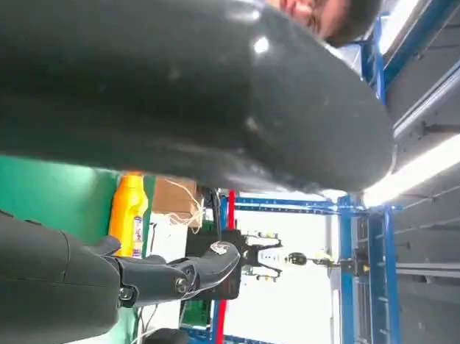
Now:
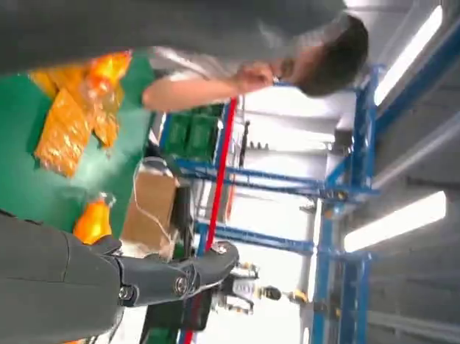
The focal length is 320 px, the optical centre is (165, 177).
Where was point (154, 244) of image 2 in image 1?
[184, 212]
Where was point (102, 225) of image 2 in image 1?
[139, 195]
